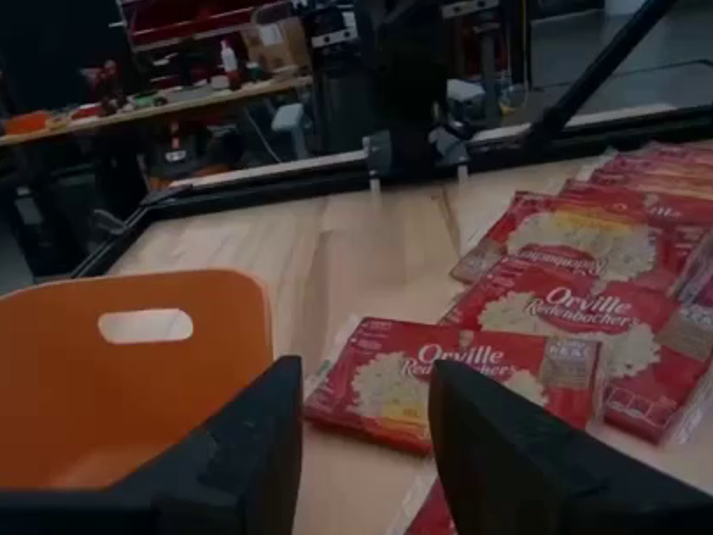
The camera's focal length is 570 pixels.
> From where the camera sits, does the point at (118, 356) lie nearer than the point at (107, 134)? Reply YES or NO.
YES
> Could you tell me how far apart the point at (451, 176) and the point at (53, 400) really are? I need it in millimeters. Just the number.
521
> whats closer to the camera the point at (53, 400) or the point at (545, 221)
point at (53, 400)
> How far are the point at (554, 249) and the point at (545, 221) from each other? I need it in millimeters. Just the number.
33
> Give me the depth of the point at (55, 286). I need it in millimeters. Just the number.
312
